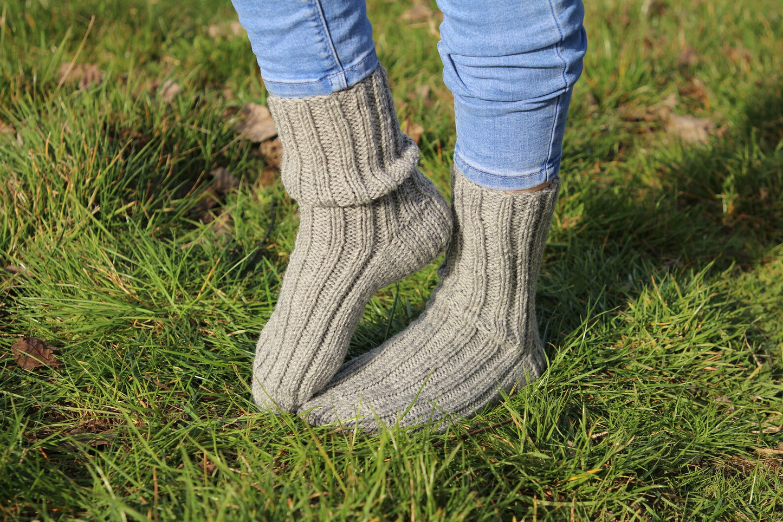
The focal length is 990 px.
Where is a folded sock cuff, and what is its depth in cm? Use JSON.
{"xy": [343, 144], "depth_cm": 80.5}
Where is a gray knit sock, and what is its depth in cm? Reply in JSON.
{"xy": [342, 232], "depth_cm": 85.1}
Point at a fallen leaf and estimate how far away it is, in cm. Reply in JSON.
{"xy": [690, 128], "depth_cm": 144.0}
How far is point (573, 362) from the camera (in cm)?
97.4
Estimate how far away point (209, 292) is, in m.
1.044
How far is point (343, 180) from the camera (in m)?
0.817
